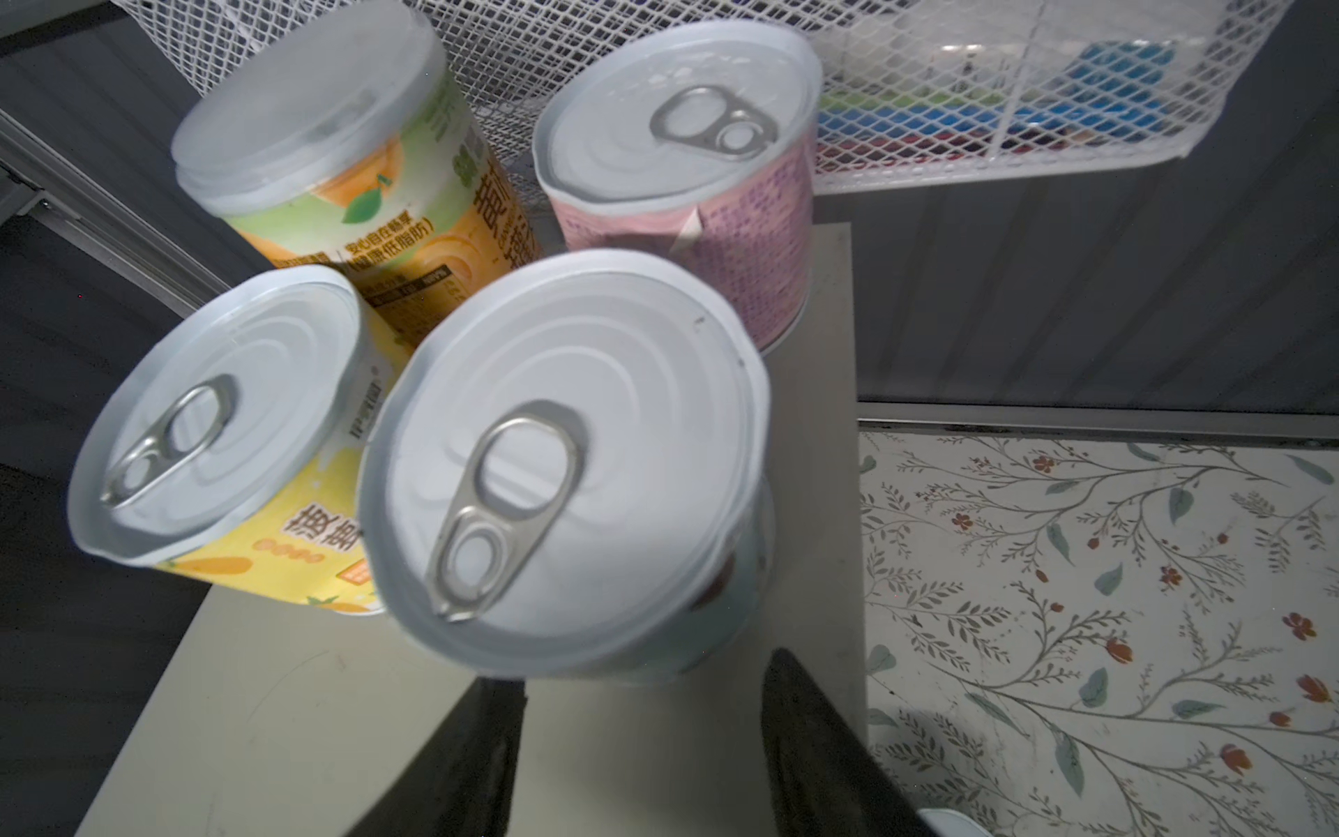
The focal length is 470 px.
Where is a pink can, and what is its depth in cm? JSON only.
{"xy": [676, 134], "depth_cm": 11.5}
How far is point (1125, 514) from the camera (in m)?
0.403
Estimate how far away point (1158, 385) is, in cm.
42.6
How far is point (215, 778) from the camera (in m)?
0.132
